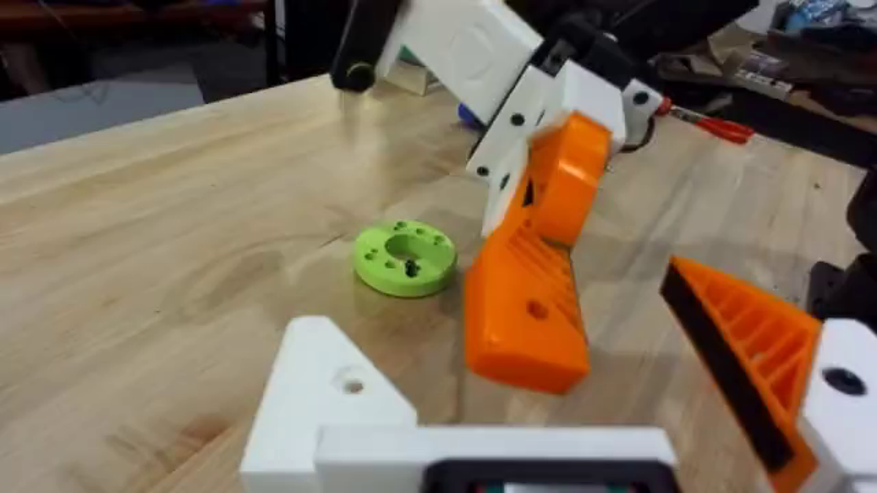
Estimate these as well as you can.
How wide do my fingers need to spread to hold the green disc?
approximately 8.4 cm
